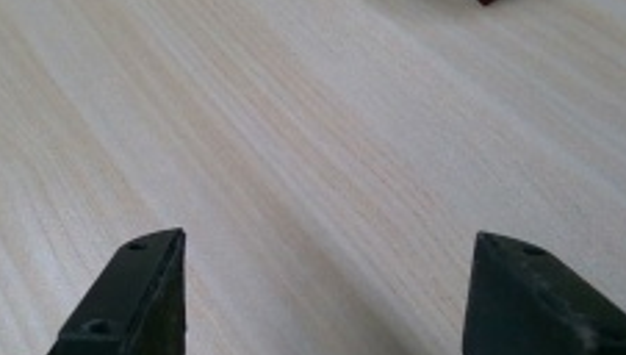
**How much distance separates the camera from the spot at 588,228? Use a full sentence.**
The z-distance from the camera to the spot at 588,228 is 5 inches.

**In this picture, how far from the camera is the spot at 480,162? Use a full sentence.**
The distance between the lens and the spot at 480,162 is 6 inches.

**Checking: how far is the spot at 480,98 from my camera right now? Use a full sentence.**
The range from the camera to the spot at 480,98 is 6 inches.

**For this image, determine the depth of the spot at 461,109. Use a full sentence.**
The depth of the spot at 461,109 is 6 inches.

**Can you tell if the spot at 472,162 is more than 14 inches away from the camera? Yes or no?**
No.

